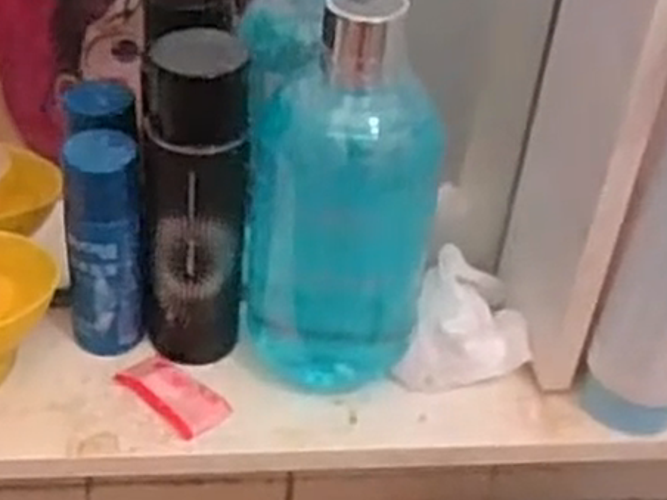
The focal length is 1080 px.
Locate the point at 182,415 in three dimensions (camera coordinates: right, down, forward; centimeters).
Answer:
(-6.1, 6.6, 43.2)

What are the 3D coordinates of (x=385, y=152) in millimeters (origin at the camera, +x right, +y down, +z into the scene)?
(17, -34, 394)

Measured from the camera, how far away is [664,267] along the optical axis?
41.6 centimetres

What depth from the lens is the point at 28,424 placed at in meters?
0.426

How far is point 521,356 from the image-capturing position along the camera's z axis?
1.520 ft

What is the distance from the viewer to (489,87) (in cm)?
51.6

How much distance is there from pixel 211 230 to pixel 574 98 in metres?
0.144

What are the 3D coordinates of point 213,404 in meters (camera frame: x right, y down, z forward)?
(-0.049, 0.063, 0.439)

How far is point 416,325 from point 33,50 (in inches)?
23.93

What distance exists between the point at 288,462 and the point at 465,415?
0.246ft

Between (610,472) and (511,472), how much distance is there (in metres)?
0.055

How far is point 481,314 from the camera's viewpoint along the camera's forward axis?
0.466 metres

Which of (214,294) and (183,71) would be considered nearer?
(183,71)

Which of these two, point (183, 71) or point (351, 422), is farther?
point (351, 422)

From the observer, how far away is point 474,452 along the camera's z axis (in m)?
0.448

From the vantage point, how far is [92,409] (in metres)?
0.434

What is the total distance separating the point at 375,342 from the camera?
1.480ft

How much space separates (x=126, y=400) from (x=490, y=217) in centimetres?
18.5

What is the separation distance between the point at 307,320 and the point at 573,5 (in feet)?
0.502

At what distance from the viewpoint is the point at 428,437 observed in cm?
44.6
